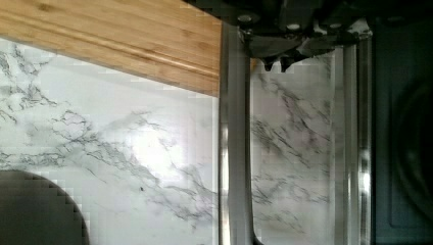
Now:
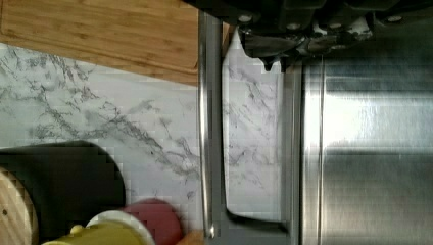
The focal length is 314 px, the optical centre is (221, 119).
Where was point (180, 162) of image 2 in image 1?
[186, 202]
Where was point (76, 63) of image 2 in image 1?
[17, 49]
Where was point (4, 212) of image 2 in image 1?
out of view
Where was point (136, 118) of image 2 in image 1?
[118, 138]
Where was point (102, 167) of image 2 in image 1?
[61, 212]
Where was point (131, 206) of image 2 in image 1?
out of view
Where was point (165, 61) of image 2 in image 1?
[181, 59]
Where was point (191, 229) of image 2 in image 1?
out of view
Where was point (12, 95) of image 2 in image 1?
out of view
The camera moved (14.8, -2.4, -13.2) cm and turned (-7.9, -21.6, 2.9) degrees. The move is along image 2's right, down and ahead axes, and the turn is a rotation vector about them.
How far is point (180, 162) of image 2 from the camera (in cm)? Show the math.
Same point in image 1: (186, 202)
Lens distortion: small
Without the rotation = (186, 202) rotated by (7.9, 21.6, -2.9) degrees = (309, 157)
Shift in x = 309 − 180 = 129 px
Pixels from centre = 309 − 221 = 88 px
Depth = (focal length × move right − pixels from centre × move ahead) ÷ shift = (314 × 14.8 − 88 × (-13.2)) ÷ 129 = (4647.2 − (-1161.6)) ÷ 129 = 5808.8 ÷ 129 = 45.0 cm
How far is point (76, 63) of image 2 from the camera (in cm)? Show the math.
Same point in image 1: (17, 49)
Lens distortion: small
Without the rotation = (17, 49) rotated by (7.9, 21.6, -2.9) degrees = (150, 22)
Shift in x = 150 − 76 = 74 px
Pixels from centre = 150 − 221 = -71 px
Depth = (focal length × move right − pixels from centre × move ahead) ÷ shift = (314 × 14.8 − (-71) × (-13.2)) ÷ 74 = (4647.2 − 937.2) ÷ 74 = 3710 ÷ 74 = 50.1 cm
